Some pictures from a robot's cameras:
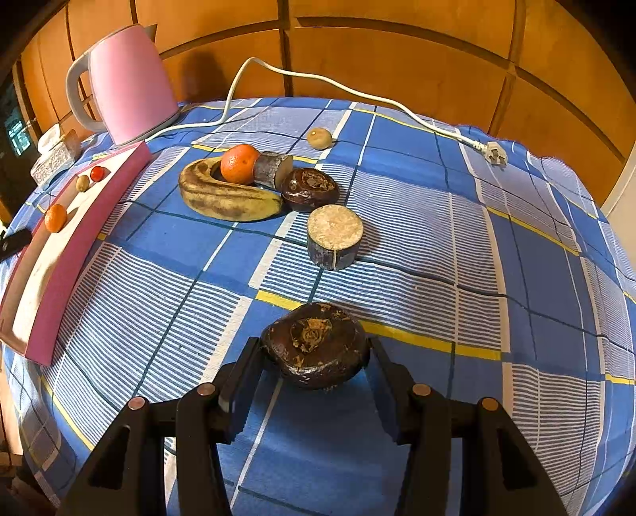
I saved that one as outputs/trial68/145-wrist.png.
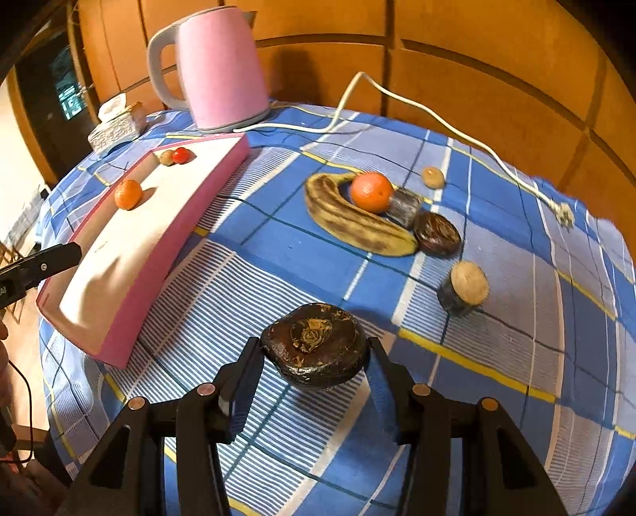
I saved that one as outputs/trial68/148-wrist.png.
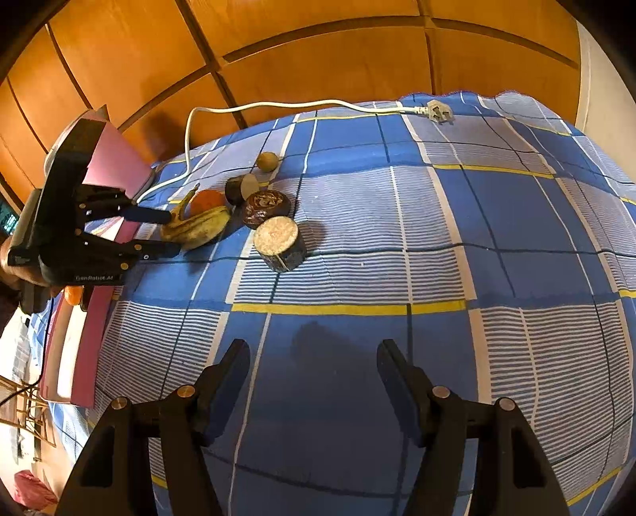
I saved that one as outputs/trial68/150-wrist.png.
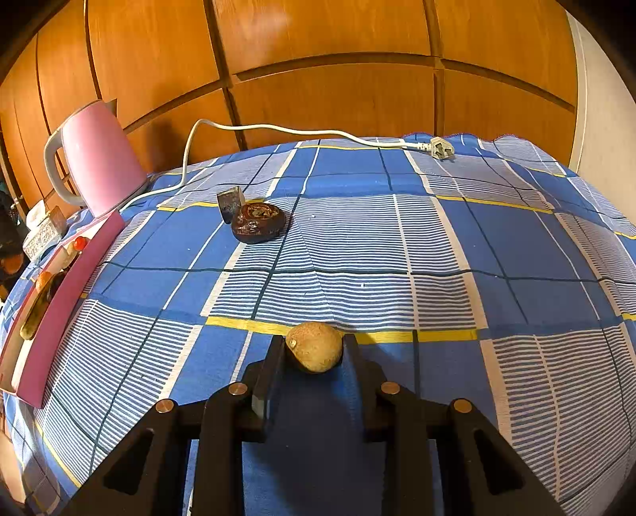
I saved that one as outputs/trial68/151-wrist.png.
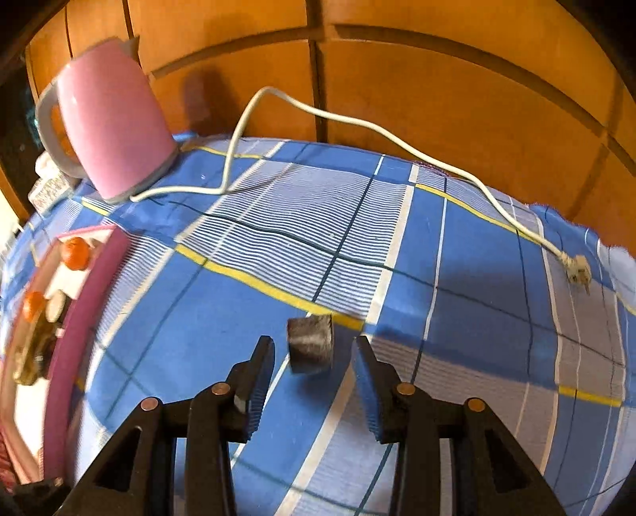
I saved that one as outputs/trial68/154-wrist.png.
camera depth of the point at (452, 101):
18.6 centimeters
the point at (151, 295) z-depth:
16.4 centimeters
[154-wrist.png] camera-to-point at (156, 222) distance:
21.1 centimeters
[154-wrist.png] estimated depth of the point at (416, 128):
23.4 centimeters
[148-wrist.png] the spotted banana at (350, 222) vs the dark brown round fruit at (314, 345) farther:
the spotted banana
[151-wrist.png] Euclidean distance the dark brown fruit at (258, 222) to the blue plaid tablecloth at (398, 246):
10.8 centimeters
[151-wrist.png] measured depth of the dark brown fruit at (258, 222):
18.8 centimeters
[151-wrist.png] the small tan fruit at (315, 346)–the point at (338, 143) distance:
34.2 centimeters
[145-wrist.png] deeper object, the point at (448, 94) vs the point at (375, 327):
the point at (448, 94)
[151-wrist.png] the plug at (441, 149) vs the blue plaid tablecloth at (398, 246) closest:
the blue plaid tablecloth
